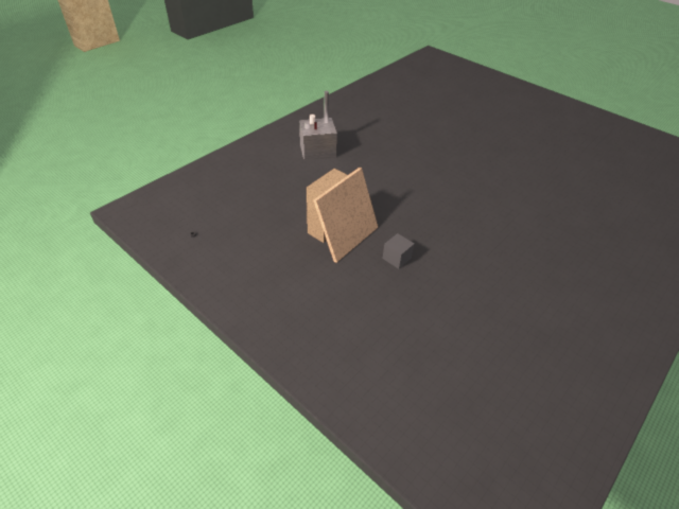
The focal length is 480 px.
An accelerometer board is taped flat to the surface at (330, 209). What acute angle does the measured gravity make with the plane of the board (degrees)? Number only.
23
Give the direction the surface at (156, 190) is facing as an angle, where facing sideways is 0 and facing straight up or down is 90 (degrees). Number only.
90
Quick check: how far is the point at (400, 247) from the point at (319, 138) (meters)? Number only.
0.332
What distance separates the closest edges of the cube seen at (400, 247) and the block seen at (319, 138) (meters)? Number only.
0.292
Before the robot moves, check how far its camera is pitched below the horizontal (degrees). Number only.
46
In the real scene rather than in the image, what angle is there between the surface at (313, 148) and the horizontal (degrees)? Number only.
90
